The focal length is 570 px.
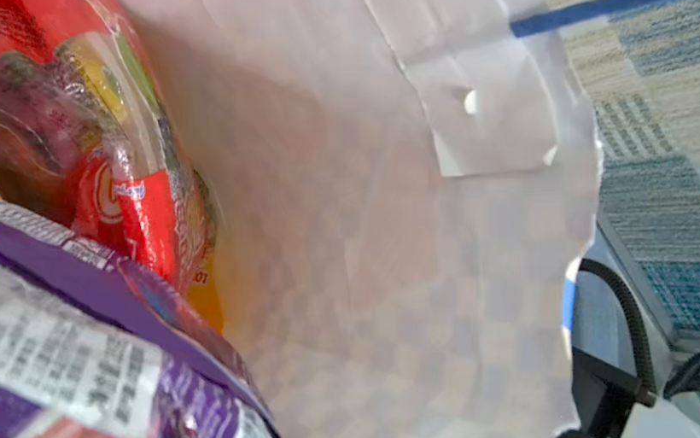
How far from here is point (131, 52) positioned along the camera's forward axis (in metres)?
0.192

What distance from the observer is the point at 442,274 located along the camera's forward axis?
0.714 feet

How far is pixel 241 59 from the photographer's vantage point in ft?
0.790

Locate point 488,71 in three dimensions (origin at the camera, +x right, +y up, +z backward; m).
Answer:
(0.039, 0.043, -0.190)

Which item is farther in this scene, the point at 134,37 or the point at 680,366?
the point at 680,366

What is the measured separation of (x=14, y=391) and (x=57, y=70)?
0.442ft

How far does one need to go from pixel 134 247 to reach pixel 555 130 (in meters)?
0.133

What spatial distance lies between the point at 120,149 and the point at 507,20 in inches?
4.85

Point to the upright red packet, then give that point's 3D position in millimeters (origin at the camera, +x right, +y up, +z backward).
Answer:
(26, 33), at (-107, 58, -168)

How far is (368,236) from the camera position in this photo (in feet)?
0.797

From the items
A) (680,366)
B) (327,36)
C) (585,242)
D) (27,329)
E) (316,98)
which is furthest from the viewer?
(680,366)

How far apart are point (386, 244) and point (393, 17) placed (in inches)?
3.25

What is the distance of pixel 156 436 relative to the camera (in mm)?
81

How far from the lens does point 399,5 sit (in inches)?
7.46

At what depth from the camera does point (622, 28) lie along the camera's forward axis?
1.951ft

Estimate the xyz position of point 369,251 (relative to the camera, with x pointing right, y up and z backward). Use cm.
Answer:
(0.5, -1.1, -24.3)

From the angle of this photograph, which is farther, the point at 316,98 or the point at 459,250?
the point at 316,98

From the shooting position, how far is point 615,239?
0.764 m
